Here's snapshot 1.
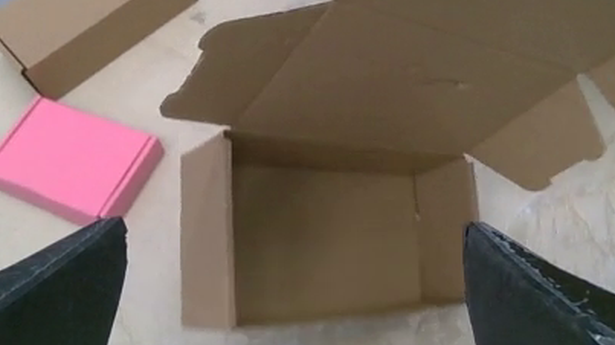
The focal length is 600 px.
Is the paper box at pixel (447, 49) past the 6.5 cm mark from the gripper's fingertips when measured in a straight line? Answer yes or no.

yes

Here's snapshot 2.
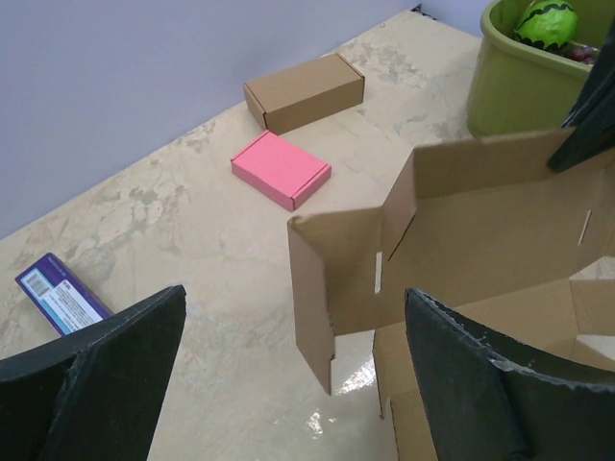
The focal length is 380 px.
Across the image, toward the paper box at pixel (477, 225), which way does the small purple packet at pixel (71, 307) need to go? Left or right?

right

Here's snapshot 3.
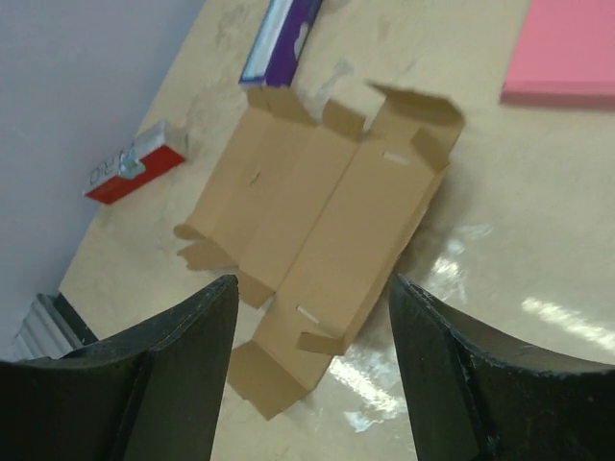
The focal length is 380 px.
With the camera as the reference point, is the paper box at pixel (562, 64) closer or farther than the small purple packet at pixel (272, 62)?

closer

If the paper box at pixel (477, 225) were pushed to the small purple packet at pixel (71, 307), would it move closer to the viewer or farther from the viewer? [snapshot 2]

farther

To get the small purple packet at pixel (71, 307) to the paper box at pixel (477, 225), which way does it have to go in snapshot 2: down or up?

up

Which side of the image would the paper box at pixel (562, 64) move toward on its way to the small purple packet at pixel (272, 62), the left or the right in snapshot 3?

left

